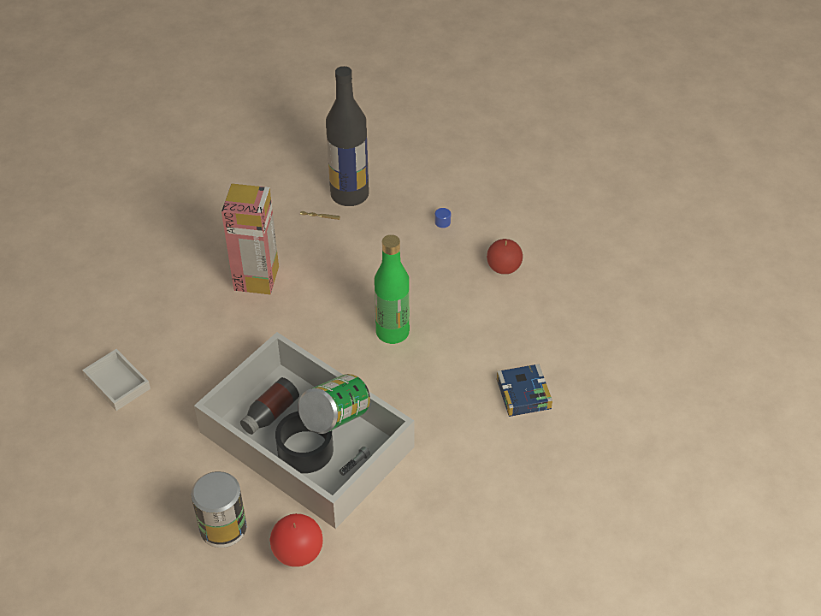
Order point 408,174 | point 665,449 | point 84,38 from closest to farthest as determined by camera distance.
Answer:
1. point 665,449
2. point 408,174
3. point 84,38

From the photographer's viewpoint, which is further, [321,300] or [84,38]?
[84,38]

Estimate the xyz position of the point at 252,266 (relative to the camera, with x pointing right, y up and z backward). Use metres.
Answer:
(-0.283, 0.074, -2.292)

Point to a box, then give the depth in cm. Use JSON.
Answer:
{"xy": [524, 390], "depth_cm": 216.7}

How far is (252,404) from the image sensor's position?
83.73 inches

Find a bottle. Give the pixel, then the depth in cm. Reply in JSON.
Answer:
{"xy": [392, 294], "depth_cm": 216.8}

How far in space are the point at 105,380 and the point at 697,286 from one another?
3.539 feet

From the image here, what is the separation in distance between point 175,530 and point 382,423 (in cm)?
37.5

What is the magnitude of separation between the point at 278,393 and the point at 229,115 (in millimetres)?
784

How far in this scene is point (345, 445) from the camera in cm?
212.1

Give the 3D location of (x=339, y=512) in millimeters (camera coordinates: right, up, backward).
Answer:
(-110, -321, -2002)

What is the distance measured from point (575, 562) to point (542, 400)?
296 millimetres

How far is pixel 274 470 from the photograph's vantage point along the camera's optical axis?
2.037m

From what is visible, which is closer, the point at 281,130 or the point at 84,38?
the point at 281,130

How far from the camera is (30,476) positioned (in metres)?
2.085

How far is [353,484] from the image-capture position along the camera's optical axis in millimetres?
1992

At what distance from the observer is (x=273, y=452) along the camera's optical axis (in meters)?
2.113

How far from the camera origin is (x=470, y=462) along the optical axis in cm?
210.2

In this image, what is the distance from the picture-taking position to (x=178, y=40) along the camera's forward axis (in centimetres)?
283.9
